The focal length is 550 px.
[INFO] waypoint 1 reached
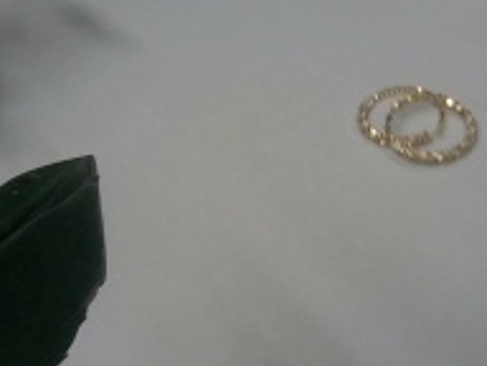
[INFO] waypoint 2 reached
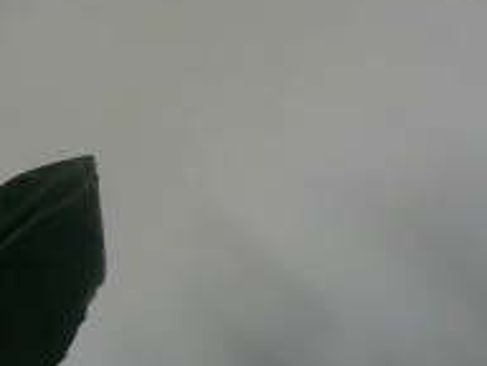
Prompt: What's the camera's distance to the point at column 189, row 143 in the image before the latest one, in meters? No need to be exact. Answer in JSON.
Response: {"result_m": 0.29}

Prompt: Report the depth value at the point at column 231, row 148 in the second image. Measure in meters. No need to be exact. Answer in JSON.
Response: {"result_m": 0.20}

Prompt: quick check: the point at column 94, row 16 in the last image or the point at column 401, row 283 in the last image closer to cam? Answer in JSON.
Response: {"result": "point at column 401, row 283 in the last image"}

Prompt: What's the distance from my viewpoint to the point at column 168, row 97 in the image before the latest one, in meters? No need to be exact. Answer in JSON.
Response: {"result_m": 0.32}

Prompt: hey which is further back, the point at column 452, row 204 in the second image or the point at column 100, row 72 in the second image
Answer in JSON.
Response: {"result": "point at column 100, row 72 in the second image"}

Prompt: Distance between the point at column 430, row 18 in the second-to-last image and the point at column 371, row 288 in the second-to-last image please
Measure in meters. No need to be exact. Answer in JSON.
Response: {"result_m": 0.19}

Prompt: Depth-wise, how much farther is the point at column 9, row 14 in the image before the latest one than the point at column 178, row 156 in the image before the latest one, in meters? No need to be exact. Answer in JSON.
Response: {"result_m": 0.16}

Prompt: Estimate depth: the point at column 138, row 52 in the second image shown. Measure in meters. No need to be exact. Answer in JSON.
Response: {"result_m": 0.26}

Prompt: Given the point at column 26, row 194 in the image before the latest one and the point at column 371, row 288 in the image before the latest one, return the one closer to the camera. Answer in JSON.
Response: {"result": "point at column 26, row 194 in the image before the latest one"}

